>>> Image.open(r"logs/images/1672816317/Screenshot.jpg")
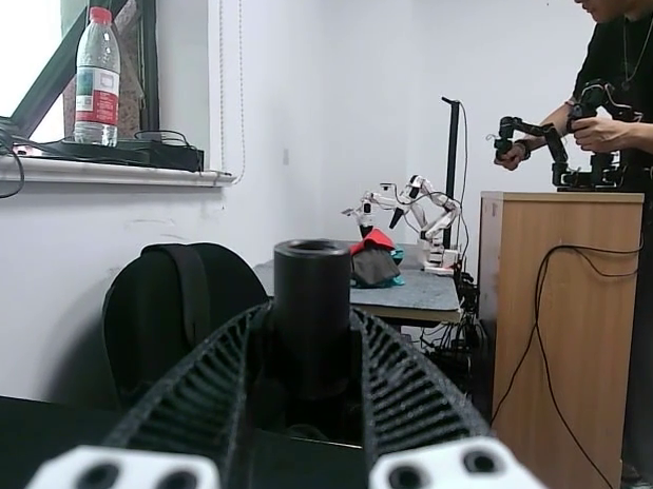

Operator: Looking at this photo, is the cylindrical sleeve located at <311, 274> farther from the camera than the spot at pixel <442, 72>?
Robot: no
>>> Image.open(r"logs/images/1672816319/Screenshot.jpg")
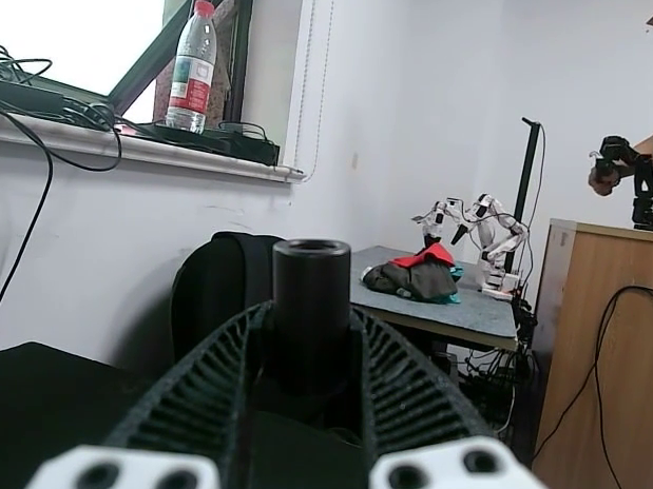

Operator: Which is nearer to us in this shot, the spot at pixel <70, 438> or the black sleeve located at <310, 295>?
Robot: black sleeve located at <310, 295>
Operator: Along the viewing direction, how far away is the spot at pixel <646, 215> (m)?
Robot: 1.31
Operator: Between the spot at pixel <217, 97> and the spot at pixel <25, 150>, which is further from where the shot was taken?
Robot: spot at pixel <217, 97>
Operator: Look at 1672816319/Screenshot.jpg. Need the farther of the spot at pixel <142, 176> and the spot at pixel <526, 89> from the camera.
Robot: spot at pixel <526, 89>
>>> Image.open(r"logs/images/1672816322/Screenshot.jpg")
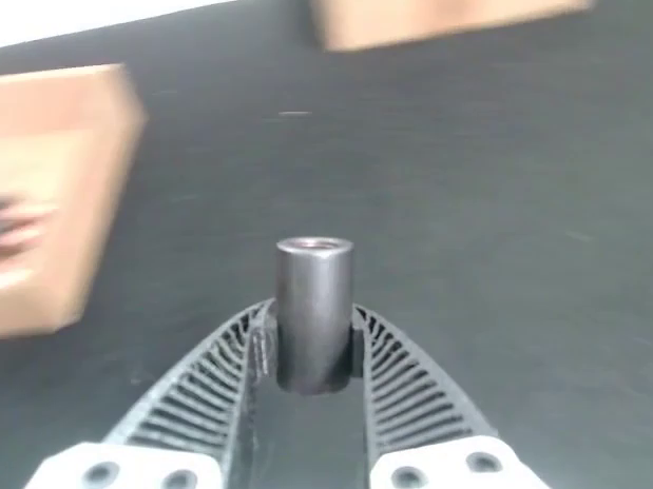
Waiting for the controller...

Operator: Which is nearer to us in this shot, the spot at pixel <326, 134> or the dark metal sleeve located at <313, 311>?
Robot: dark metal sleeve located at <313, 311>
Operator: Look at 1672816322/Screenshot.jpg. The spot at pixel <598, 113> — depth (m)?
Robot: 0.29
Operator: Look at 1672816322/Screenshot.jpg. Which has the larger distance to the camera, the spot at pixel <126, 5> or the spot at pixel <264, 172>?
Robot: spot at pixel <126, 5>
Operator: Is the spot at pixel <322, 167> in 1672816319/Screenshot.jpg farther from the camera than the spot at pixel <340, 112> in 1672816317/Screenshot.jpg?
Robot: no
